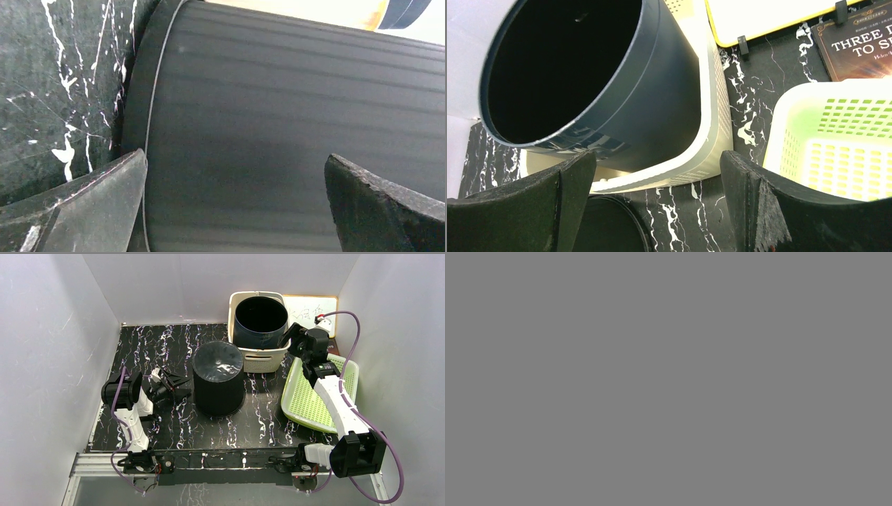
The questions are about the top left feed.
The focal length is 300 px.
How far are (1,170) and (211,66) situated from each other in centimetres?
11.5

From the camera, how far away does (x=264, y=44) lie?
18.6 cm

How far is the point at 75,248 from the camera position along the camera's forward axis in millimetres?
90

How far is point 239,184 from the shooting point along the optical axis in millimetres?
167

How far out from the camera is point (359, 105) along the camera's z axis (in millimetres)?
173

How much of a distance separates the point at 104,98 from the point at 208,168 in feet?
0.21

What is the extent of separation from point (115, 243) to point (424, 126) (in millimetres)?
173

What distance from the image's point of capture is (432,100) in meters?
0.17

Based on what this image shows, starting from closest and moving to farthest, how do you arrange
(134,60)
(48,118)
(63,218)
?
(63,218)
(48,118)
(134,60)

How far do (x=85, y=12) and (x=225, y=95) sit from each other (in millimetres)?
79

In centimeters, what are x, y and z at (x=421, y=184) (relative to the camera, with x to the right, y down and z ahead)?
(11.1, 3.3, 16.2)

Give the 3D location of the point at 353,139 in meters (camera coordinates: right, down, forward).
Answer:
(0.075, 0.008, 0.168)

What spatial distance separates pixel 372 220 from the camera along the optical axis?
9.4cm

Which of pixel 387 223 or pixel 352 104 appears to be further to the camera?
pixel 352 104

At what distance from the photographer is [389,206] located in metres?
0.08

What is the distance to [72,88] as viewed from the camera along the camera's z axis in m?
0.12

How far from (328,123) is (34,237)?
145mm

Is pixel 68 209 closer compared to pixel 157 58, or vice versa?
pixel 68 209

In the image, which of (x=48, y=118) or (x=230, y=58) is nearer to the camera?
(x=48, y=118)

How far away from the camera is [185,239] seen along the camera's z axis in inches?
7.05

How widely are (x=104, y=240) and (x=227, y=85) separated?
0.10 meters

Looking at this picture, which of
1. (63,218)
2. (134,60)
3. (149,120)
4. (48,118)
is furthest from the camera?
(134,60)

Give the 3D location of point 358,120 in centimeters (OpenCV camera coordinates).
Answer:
(7.9, -0.3, 17.0)
